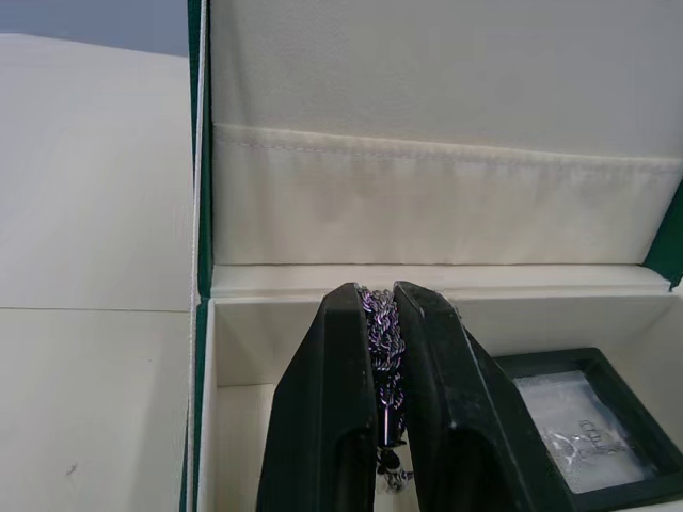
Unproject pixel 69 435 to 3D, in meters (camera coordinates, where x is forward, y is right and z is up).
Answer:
(0.164, -0.108, -0.071)

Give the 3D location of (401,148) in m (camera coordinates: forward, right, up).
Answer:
(0.159, 0.023, 0.041)

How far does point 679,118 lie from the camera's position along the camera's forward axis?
0.18 m

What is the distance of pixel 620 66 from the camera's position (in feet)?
0.55

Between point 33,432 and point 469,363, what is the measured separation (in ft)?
0.59

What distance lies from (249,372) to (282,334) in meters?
0.02

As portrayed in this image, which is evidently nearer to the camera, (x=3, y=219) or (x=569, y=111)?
(x=569, y=111)

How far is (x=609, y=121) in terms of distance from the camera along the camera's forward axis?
17.6 cm

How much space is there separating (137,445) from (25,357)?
0.07 meters

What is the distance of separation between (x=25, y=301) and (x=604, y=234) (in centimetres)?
28.9

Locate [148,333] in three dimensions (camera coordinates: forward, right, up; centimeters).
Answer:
(20.7, -9.5, -3.8)

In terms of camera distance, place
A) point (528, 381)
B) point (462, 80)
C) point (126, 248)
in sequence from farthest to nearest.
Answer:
1. point (126, 248)
2. point (528, 381)
3. point (462, 80)

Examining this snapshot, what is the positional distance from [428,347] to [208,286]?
10.5cm

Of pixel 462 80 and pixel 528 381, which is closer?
pixel 462 80

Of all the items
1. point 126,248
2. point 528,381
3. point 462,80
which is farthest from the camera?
point 126,248

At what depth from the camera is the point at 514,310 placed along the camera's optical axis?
0.18m

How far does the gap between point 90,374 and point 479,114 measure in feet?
0.65

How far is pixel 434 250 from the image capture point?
7.19 inches

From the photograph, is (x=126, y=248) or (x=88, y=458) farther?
(x=126, y=248)

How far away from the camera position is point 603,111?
17.3 centimetres

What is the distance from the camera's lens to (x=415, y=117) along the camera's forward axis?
0.518ft

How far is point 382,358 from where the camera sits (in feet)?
0.26

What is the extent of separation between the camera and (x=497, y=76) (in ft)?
0.52
